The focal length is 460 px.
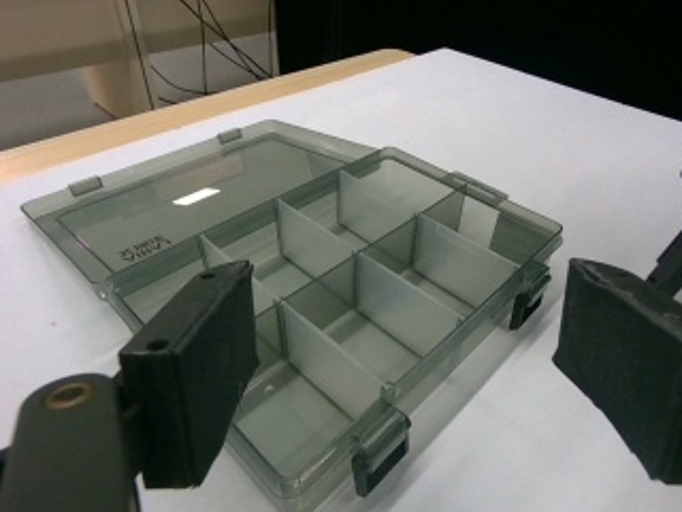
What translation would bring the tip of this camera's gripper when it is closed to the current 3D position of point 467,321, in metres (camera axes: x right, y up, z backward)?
(0.037, -0.020, -0.082)

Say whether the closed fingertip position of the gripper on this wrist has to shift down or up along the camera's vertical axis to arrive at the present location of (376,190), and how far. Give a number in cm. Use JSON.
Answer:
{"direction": "up", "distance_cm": 4.6}

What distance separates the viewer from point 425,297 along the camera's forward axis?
209mm

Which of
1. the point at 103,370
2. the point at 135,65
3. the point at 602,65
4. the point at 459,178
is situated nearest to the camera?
the point at 103,370

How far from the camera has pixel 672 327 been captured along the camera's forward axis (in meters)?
0.068

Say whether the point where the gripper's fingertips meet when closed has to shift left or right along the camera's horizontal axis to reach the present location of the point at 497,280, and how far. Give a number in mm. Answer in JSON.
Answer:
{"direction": "right", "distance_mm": 64}

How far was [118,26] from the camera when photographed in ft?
4.506

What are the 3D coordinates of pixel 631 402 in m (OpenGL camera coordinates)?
(0.050, -0.025, -0.075)

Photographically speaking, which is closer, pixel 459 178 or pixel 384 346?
pixel 384 346

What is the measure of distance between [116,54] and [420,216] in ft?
4.834

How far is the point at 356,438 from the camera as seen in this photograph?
163 millimetres

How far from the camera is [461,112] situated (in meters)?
0.476

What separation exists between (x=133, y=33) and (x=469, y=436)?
152.3 cm

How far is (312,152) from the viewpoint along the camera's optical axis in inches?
15.67

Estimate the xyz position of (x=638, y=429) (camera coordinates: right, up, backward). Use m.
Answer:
(0.050, -0.029, -0.074)

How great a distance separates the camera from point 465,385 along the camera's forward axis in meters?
0.220

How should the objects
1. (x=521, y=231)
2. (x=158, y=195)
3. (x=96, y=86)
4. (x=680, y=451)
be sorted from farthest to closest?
(x=96, y=86) > (x=158, y=195) > (x=521, y=231) > (x=680, y=451)

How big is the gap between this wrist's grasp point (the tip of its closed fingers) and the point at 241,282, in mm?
42

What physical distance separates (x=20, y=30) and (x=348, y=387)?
1493 millimetres

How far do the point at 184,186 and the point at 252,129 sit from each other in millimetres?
106

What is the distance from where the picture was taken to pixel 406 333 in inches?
9.10

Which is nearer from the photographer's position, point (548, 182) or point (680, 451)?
point (680, 451)

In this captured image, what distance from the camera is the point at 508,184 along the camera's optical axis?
0.369m

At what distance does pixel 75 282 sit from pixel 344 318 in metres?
0.152

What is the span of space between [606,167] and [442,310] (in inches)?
11.47

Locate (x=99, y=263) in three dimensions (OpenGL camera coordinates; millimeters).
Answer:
(-139, -4, -276)

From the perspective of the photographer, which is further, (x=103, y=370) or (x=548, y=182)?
(x=548, y=182)
